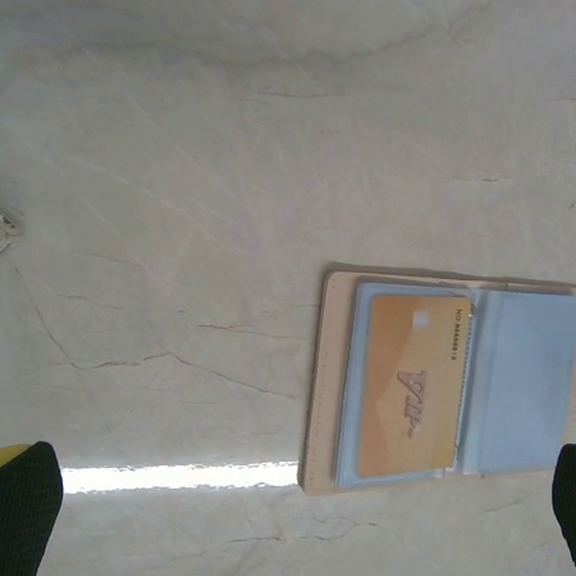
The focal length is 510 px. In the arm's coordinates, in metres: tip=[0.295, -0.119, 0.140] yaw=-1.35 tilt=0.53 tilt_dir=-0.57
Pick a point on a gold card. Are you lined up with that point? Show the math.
Gold card: at (417, 345)
Where the gripper would land: (189, 344)
Gap right in the image ≈ 0.102 m
Gap up in the image ≈ -0.007 m
Image right, in the arm's axes = (cos(yaw), sin(yaw)) = (cos(-1.35), sin(-1.35)) = (0.219, -0.976)
Image up, in the arm's axes = (-sin(yaw), cos(yaw)) = (0.976, 0.219)
Move = gap right × image right + gap up × image up = 0.102 × (0.219, -0.976) + (-0.007) × (0.976, 0.219) = (0.016, -0.101) m
Target = tip + move = (0.295, -0.119) + (0.016, -0.101) = (0.311, -0.220) m
Length of the move = √(0.016² + (-0.101)²) = 0.102 m
Lined up (within 0.02 m)? 0.102 ≥ 0.02, so no
